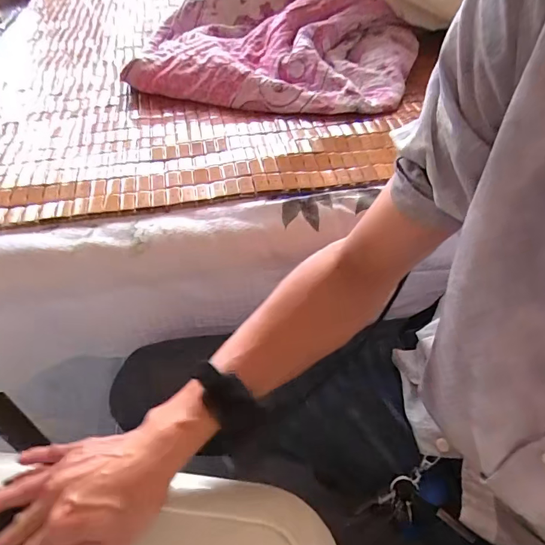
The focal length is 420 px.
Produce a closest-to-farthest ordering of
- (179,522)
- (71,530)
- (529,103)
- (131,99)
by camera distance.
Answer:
(529,103) → (71,530) → (179,522) → (131,99)

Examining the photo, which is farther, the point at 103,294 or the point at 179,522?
the point at 103,294

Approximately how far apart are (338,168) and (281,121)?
13.5cm

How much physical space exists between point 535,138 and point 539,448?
0.209 meters

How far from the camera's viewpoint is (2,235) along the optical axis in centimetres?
46.0

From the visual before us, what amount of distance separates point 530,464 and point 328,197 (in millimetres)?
335

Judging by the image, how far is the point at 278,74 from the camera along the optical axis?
673 mm

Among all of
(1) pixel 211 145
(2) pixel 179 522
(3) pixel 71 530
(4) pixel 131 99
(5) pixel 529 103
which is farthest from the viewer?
(4) pixel 131 99

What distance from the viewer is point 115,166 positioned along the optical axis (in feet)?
1.810

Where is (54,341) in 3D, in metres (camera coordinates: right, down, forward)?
(-0.272, 0.087, 0.528)

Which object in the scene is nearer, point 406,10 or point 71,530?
point 71,530

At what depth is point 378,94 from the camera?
2.127ft

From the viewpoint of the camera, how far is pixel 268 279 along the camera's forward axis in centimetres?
52.2

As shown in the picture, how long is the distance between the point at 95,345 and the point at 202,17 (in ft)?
2.290

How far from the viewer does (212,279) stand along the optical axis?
0.510 meters

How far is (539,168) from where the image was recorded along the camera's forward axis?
210mm

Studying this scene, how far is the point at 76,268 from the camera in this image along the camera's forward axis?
0.458 m

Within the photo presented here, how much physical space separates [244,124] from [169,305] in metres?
0.282

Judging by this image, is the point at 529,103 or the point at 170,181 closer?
the point at 529,103

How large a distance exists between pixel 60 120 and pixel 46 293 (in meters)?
0.335

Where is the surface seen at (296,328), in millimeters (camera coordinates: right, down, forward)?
(22, 50, 372)

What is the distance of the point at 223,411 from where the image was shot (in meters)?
0.355

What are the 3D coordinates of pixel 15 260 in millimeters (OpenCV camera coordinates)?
(-273, -12, 453)
